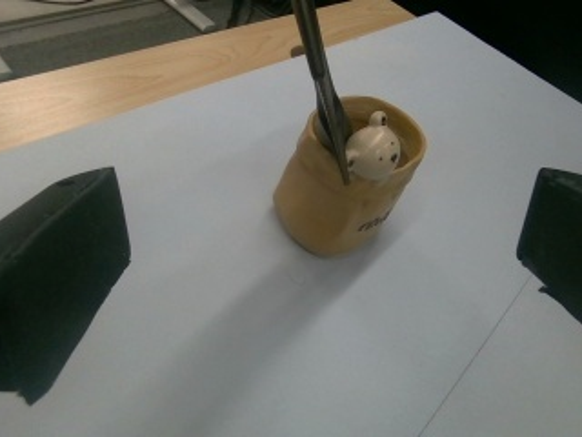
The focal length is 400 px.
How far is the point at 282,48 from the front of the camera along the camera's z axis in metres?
0.454

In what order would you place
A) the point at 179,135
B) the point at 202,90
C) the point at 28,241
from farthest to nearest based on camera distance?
the point at 202,90 > the point at 179,135 > the point at 28,241

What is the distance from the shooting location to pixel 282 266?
256 mm

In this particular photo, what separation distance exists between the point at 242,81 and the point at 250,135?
0.239 feet

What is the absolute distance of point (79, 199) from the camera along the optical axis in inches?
2.78

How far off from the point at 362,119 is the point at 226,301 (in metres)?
0.146

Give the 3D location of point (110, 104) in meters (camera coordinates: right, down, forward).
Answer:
(-0.155, -0.097, 0.340)

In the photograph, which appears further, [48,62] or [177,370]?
[48,62]

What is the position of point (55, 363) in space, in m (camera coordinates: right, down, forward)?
(-0.039, 0.024, 0.065)

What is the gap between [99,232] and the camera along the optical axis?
76mm

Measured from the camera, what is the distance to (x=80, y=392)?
189 mm

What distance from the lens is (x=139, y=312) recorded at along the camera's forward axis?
0.717 ft

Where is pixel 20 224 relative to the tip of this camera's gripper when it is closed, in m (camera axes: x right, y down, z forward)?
(-0.050, 0.006, -0.045)

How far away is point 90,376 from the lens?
194 mm

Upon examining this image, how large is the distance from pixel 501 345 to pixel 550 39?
0.770 metres

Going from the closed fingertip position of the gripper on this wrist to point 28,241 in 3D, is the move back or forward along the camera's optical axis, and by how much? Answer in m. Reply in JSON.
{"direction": "back", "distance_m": 0.048}

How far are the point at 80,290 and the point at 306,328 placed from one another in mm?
177

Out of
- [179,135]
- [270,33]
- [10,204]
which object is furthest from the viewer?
[270,33]

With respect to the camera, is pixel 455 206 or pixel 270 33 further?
pixel 270 33

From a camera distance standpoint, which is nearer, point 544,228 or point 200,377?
point 544,228

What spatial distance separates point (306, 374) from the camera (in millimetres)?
218

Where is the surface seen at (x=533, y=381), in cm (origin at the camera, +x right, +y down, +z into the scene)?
(15.3, 10.3, 24.4)

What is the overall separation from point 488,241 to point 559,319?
2.86 inches

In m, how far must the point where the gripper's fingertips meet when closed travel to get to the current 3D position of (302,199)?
0.134

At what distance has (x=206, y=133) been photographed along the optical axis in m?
0.315

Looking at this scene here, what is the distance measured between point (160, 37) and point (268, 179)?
1.404 m

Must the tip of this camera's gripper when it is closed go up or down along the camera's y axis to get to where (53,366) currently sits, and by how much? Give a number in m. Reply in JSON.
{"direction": "down", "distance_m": 0.029}
